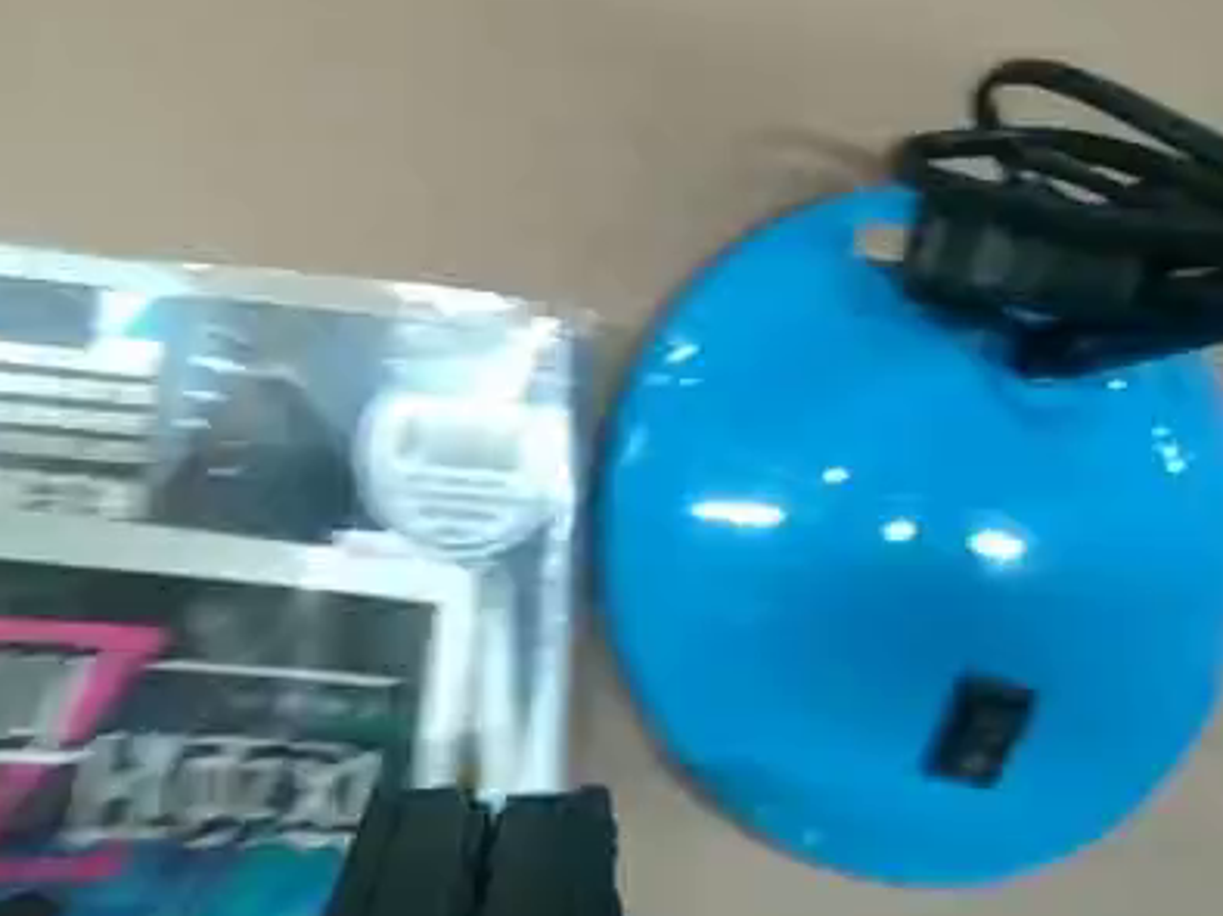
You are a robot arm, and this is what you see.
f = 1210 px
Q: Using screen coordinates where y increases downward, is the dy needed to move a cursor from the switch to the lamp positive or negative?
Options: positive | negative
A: negative
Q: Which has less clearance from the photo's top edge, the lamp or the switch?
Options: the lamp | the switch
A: the lamp
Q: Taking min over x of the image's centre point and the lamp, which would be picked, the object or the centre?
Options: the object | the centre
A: the centre
